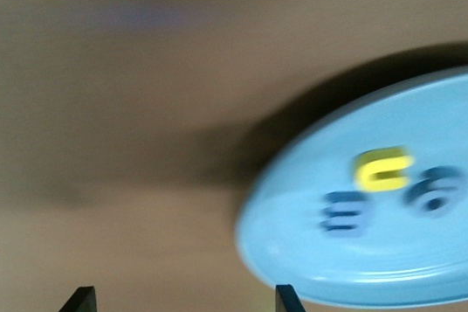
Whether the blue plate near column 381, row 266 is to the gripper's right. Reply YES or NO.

YES

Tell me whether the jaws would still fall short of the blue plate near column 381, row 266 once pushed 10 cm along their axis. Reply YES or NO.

NO

